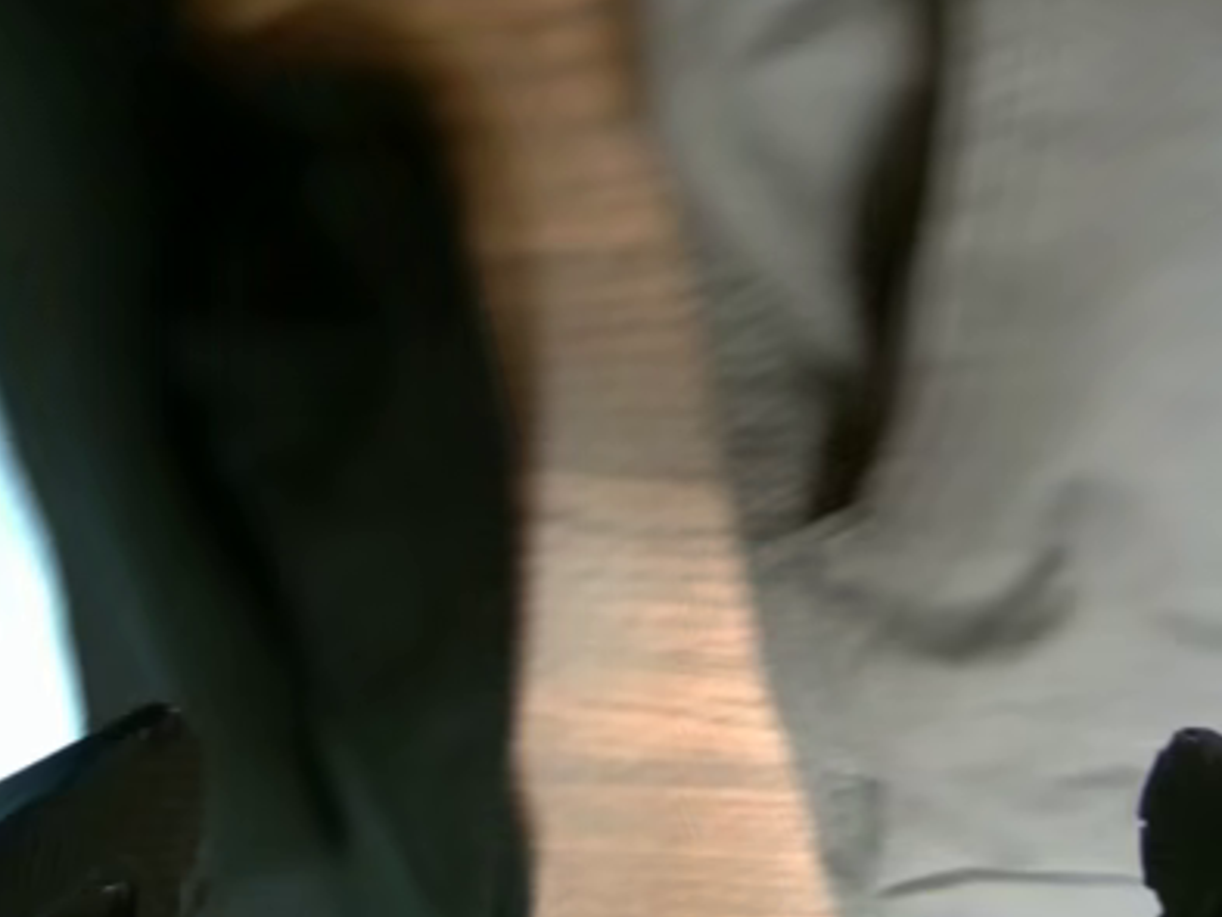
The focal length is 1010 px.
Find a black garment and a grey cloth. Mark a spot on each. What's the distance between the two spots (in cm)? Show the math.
Black garment: at (231, 340), depth ≈ 14.7 cm
Grey cloth: at (1170, 125), depth ≈ 15.4 cm
Gap across the image ≈ 14.5 cm
Depth gap = 15.4 - 14.7 = 0.7 cm
Distance = √(gap across the image² + depth gap²) = √(14.5² + 0.7²) = 14.5 cm
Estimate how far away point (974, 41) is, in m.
0.150
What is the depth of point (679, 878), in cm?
23.4
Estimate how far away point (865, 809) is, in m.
0.222
